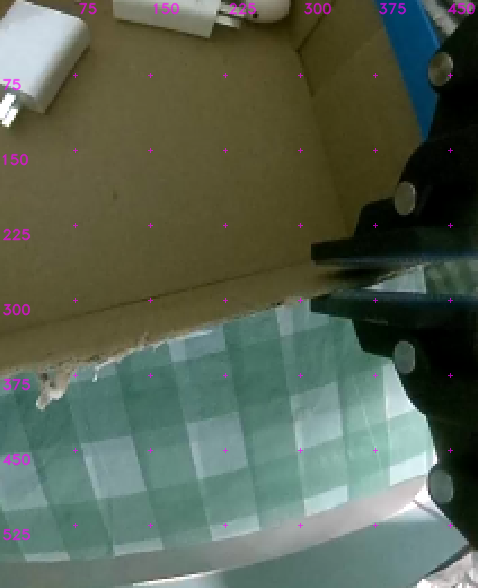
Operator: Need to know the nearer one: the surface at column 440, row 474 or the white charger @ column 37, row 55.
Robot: the surface at column 440, row 474
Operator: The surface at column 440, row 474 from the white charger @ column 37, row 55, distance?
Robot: 22.7cm
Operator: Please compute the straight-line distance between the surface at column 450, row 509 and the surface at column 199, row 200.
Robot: 18.1cm
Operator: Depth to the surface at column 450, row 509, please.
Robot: 6.3cm
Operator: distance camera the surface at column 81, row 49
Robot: 18.3cm
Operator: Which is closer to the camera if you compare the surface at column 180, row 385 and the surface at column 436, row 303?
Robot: the surface at column 436, row 303
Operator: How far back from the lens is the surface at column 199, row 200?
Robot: 21.0cm
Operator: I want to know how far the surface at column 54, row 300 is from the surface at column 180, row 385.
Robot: 7.9cm
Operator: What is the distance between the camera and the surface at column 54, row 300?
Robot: 19.7cm
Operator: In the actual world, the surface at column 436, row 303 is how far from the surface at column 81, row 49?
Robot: 20.9cm
